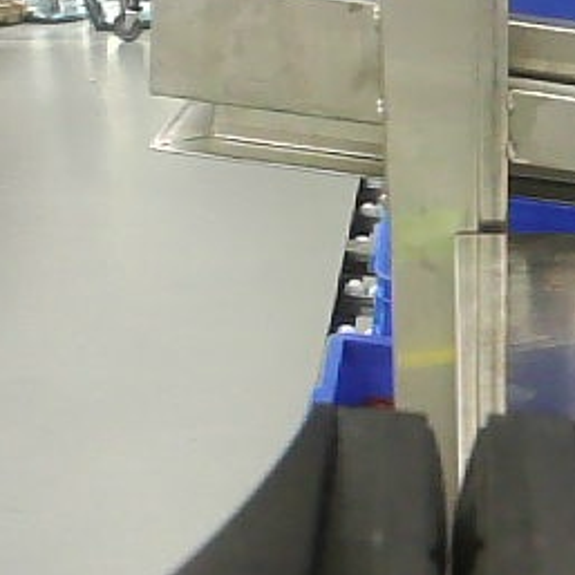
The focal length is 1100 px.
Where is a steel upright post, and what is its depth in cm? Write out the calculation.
Pixel: (444, 72)
Opposite edges: (385, 128), (506, 128)
Span in the image = 506 − 385 = 121 px
Physical span ≈ 5.9 cm
Depth = focal length × physical span ÷ span in the image = 1100 × 5.9 ÷ 121 = 53.6 cm
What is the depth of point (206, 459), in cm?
187.0
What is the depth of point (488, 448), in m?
0.104
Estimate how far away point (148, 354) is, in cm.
222.0
